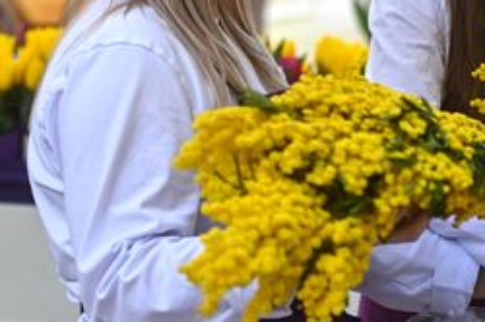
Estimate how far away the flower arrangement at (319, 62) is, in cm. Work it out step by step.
Edge pixels: (275, 59), (367, 50)
True span ≈ 18.2 cm
Span in the image = √((367 − 275)² + (59 − 50)²) = 92 px
Focal length ≈ 3530 px
Depth = focal length × true span / span in the image = 3530 × 18.2 / 92 = 698.3 cm
